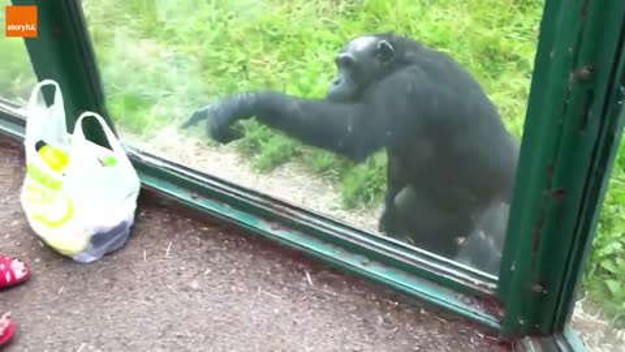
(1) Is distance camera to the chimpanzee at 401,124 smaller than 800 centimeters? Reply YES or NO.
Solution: YES
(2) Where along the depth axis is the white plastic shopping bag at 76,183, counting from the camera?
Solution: The camera is 379 centimeters from the white plastic shopping bag at 76,183.
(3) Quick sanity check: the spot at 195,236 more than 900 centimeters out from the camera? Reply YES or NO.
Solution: NO
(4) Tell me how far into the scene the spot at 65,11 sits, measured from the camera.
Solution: About 385 centimeters.
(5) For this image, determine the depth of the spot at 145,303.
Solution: About 377 centimeters.
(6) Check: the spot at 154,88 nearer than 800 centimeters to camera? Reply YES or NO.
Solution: YES
